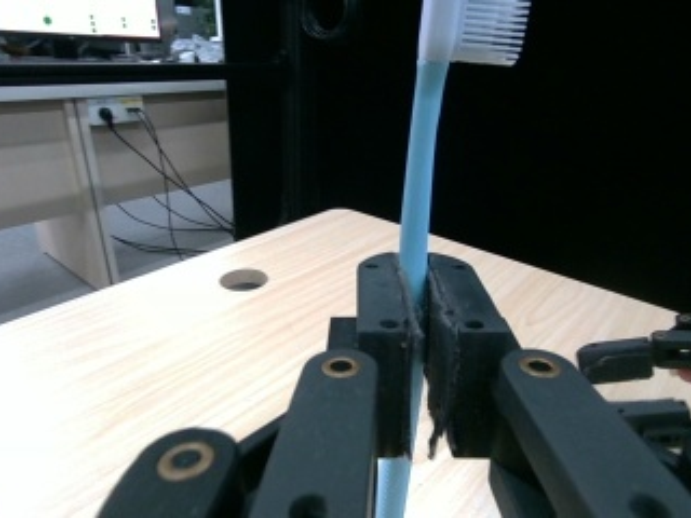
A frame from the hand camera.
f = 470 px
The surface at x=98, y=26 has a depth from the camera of 164 cm.
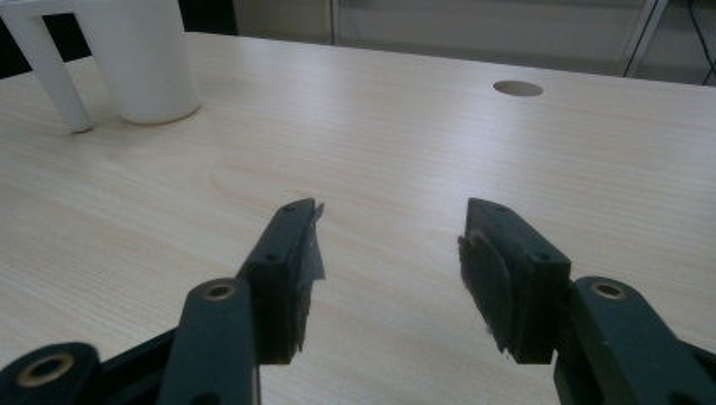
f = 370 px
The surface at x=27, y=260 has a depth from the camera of 19 cm.
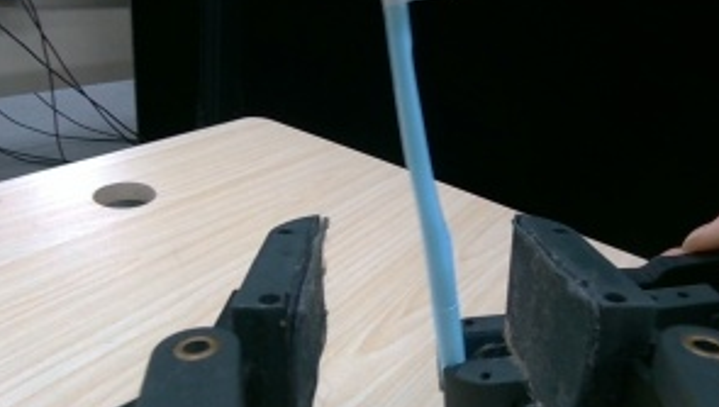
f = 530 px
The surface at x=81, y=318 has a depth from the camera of 32 cm.
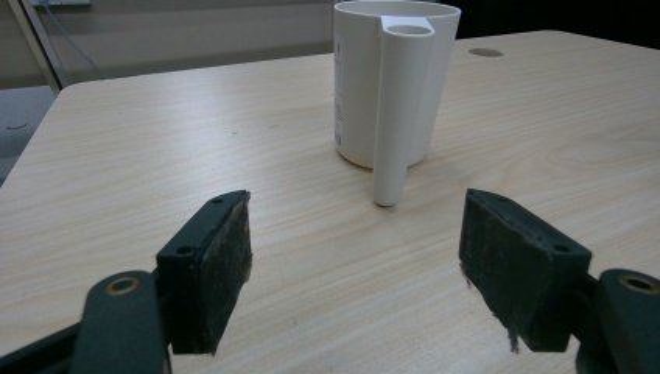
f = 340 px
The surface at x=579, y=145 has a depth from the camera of 27 cm.
